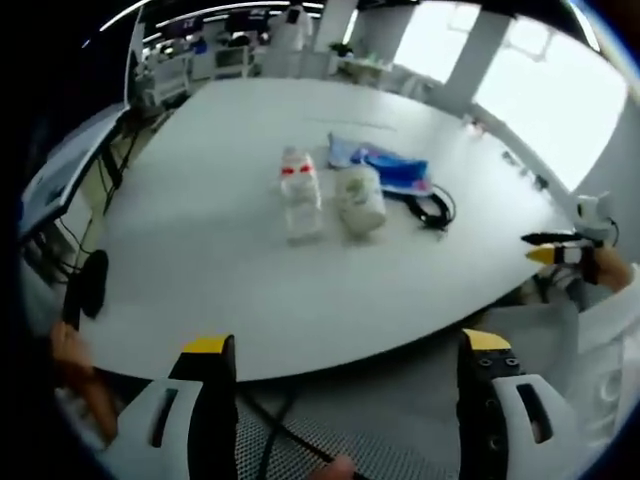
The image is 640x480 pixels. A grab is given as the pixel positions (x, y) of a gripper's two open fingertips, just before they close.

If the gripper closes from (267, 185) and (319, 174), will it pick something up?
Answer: Yes

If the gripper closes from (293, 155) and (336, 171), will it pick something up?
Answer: No

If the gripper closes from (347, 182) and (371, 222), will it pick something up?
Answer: No

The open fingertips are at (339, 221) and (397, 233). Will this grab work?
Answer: No

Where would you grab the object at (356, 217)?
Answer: [[332, 197], [384, 200]]

